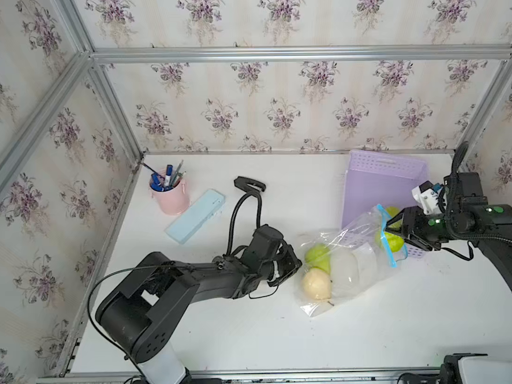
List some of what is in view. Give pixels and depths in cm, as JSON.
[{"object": "black stapler", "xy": [242, 183], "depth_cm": 111.7}, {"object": "blue pen", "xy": [169, 168], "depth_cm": 101.7}, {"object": "pink pen cup", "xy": [176, 200], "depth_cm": 102.8}]
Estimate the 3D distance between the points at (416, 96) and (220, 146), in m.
0.69
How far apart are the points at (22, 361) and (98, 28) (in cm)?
82.1
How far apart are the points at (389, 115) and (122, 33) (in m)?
0.85
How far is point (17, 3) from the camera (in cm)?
72.8
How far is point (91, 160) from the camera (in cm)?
100.5
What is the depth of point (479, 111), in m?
1.13
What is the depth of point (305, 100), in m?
1.11
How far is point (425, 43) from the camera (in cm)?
97.7
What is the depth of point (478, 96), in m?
1.11
